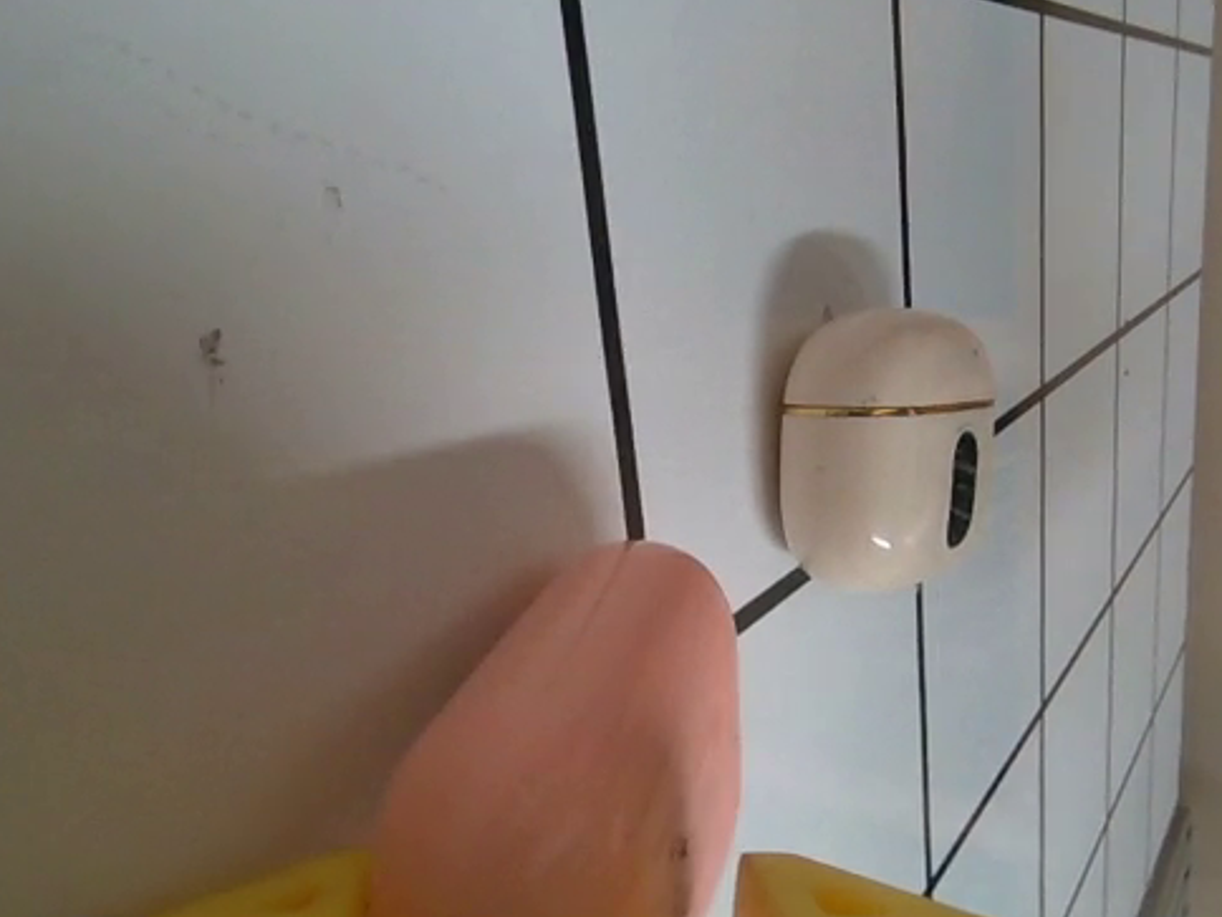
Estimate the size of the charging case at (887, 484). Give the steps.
Actual span ≈ 4.3 cm
Edges: (887, 309), (887, 587)
Span in pixels = 587 - 309 = 278 px
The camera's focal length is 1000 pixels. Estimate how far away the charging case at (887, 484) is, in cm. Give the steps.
Distance = focal length * actual span / span in pixels = 1000 * 4.3 / 278 = 15.5 cm
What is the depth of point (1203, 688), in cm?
60.9
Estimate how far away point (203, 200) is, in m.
0.082
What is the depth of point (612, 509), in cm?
12.8
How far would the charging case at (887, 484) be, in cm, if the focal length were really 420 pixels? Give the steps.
Distance = focal length * actual span / span in pixels = 420 * 4.3 / 278 = 6.5 cm
